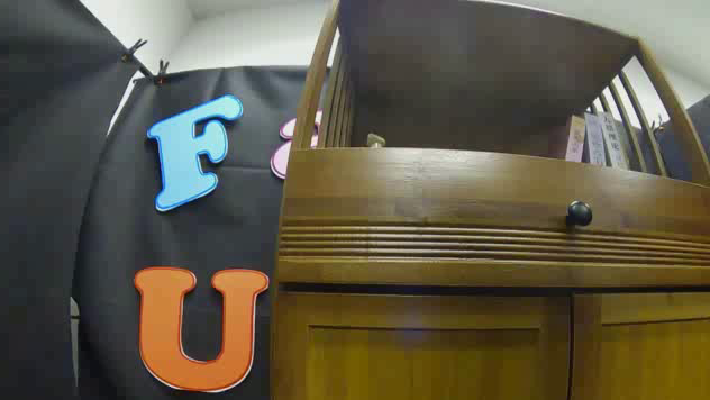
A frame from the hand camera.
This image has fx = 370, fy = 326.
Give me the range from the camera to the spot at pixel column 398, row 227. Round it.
0.29 m
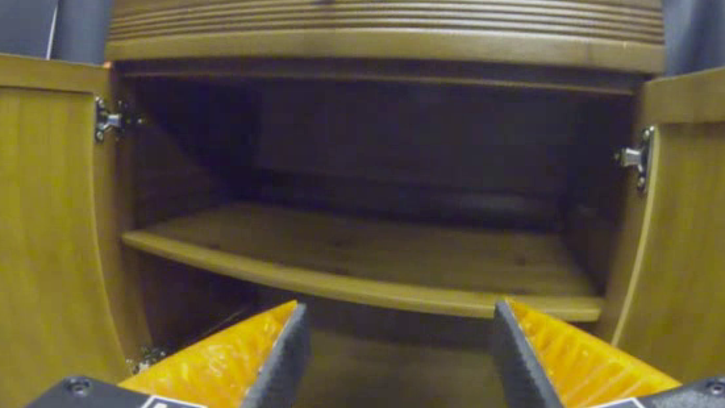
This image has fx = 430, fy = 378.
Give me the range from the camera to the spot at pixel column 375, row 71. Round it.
0.32 m
